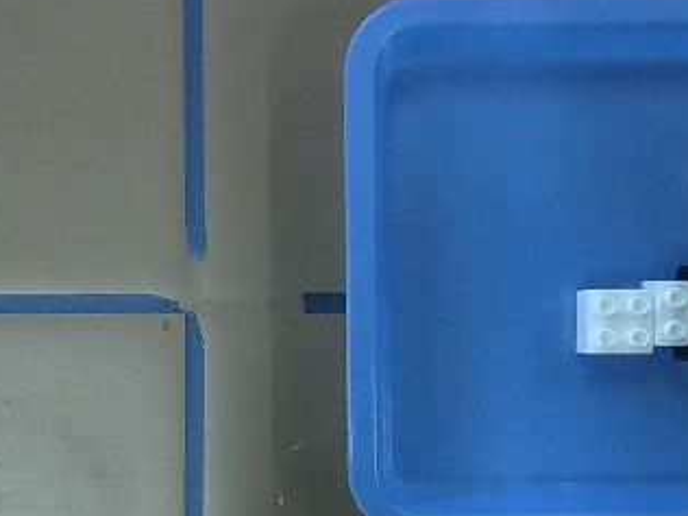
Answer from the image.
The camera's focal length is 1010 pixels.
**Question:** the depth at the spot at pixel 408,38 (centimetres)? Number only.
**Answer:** 50.8

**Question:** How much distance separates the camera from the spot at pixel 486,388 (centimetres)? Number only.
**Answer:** 52.6

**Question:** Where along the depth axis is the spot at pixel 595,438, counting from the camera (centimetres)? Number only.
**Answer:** 53.0

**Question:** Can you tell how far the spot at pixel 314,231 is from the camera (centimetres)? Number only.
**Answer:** 52.2

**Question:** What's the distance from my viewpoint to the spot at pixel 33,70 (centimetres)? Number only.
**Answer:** 51.3

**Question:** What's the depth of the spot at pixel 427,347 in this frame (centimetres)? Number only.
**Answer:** 52.4

